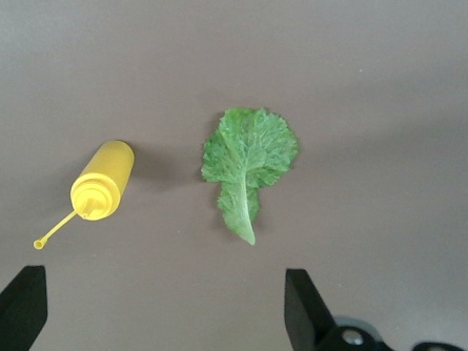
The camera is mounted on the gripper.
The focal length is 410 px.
From the camera's viewpoint, on which side of the yellow squeeze bottle at 96,191 is the green lettuce leaf at 250,149 not located: right or left? Left
Which direction word would mislead someone about where the green lettuce leaf at 250,149 is relative to the yellow squeeze bottle at 96,191, left or right? Left
